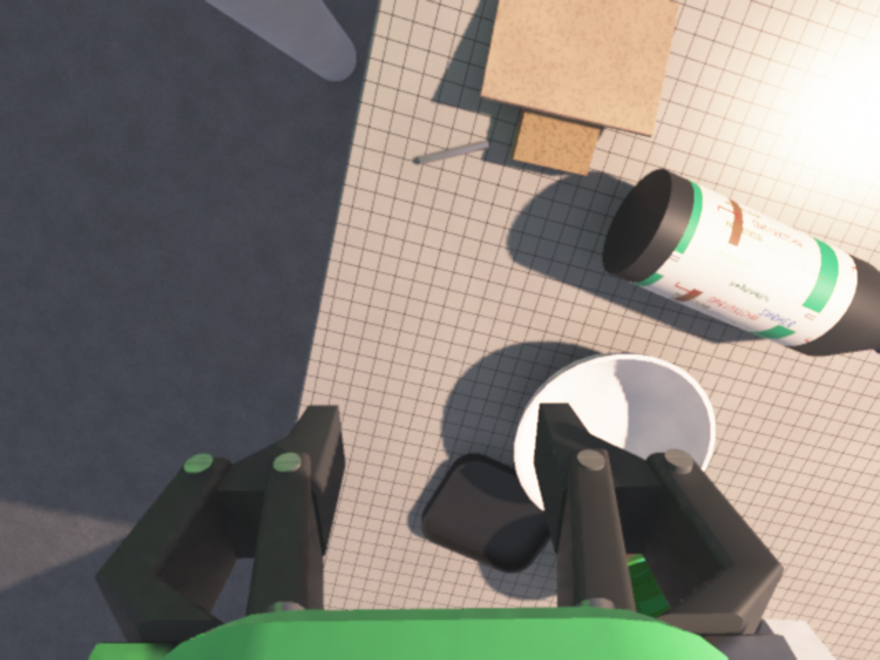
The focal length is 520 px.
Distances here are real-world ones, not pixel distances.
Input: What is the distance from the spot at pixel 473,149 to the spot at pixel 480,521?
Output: 29.6 centimeters
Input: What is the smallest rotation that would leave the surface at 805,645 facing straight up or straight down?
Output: 90 deg
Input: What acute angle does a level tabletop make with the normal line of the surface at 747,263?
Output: 84 deg
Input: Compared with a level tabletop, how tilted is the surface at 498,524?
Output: 0 deg
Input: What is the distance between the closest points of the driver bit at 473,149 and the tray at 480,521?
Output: 22.3 centimeters
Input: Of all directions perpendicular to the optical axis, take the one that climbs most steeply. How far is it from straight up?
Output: 70 deg
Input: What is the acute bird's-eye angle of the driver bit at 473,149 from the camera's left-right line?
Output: 13 deg
